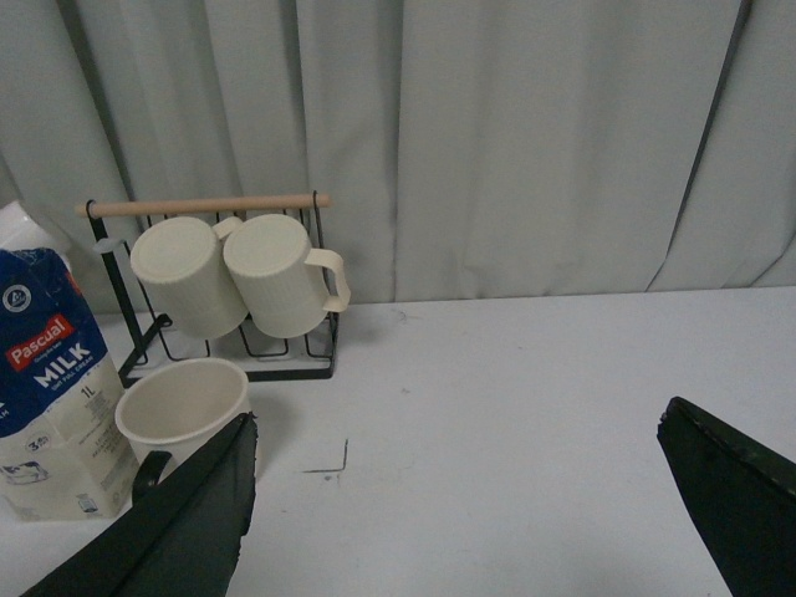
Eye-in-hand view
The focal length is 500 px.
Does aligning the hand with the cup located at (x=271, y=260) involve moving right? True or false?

false

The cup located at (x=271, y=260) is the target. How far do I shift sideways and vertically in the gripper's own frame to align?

left 11.6 centimetres; down 10.7 centimetres

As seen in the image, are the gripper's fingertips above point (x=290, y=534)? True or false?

true

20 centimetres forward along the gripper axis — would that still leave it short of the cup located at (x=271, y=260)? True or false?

true

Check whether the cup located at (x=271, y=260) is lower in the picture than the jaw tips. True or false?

false

